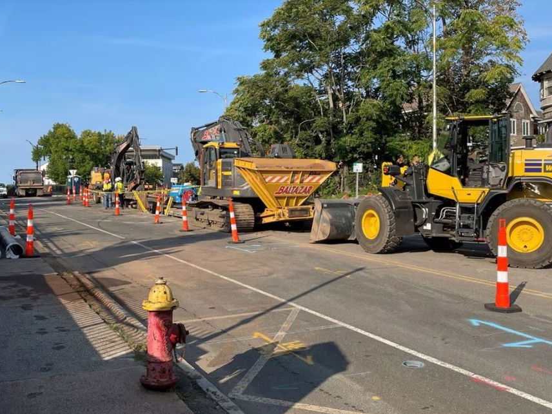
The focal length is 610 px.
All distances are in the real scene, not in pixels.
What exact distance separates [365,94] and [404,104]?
5.83m

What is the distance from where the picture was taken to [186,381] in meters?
5.47

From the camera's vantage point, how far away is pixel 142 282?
10554 mm

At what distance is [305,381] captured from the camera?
218 inches

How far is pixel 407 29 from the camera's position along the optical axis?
3806 centimetres

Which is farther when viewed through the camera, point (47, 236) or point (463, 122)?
point (47, 236)

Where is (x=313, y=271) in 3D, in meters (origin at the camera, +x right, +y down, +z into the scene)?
(0.71, 1.21, 11.41)

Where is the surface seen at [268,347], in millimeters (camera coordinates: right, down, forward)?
(-81, 1526, 6594)

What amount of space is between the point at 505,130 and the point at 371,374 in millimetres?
8046

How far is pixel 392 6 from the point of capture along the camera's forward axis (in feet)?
130

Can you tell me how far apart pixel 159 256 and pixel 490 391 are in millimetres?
9512

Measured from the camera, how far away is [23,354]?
6.06m

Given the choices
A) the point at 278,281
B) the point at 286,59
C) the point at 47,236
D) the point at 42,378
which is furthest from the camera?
the point at 286,59

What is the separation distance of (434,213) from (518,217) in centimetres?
214

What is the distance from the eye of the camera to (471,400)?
5024 millimetres

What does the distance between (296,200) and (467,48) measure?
78.5 feet

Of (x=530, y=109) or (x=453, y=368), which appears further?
(x=530, y=109)

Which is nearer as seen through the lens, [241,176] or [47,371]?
[47,371]

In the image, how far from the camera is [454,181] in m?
12.9

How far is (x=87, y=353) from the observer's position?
610 centimetres

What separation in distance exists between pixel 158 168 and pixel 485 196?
226 ft

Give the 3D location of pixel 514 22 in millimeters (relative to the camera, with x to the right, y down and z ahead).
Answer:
(13933, -10771, 35743)

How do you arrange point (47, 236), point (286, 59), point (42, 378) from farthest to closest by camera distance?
point (286, 59)
point (47, 236)
point (42, 378)
